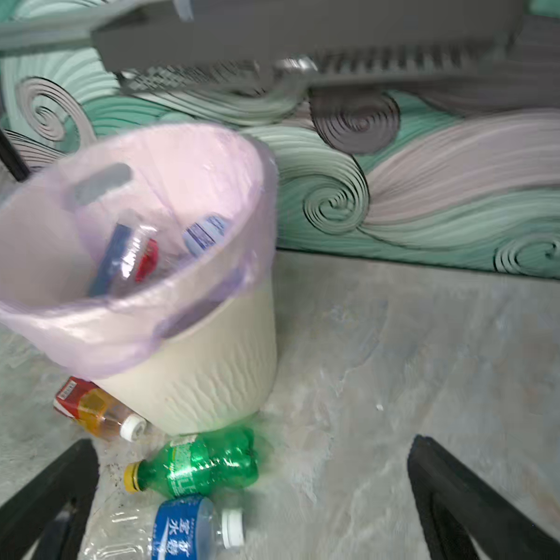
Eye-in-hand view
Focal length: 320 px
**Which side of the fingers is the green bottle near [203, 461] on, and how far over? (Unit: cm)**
Left 5.2 cm.

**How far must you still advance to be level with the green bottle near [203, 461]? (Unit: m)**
~0.168 m.

